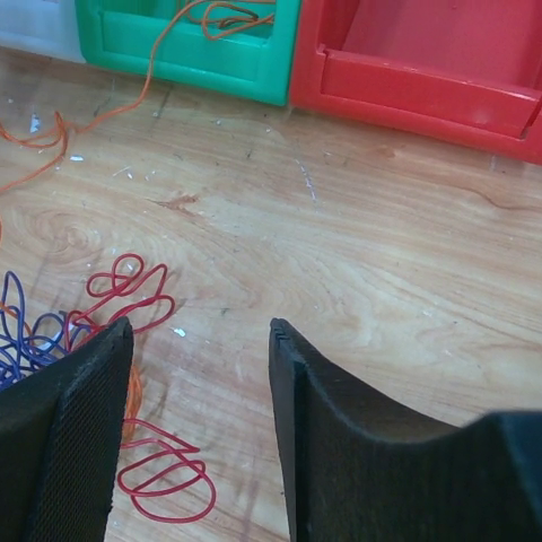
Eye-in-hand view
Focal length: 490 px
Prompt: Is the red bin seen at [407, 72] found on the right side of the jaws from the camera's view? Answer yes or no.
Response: Yes

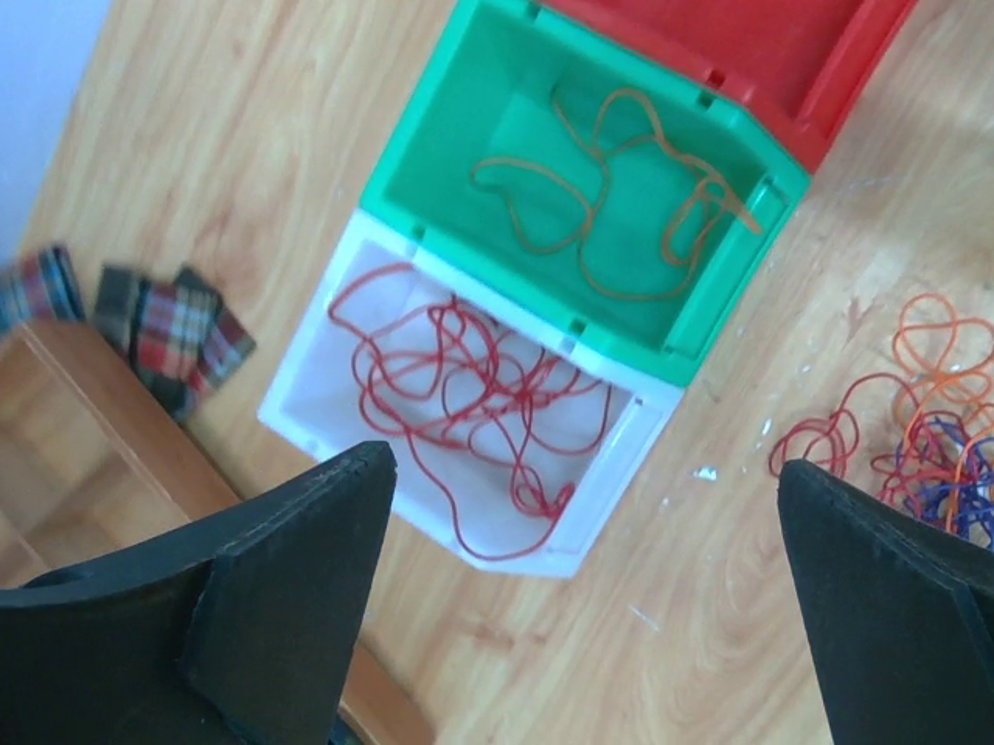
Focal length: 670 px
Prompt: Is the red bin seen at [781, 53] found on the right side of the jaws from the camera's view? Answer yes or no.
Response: Yes

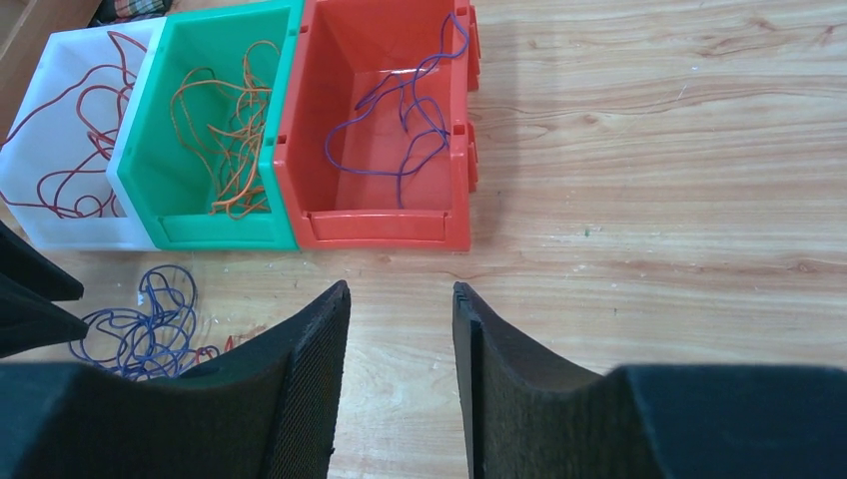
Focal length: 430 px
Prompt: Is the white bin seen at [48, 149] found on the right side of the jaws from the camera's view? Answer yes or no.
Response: No

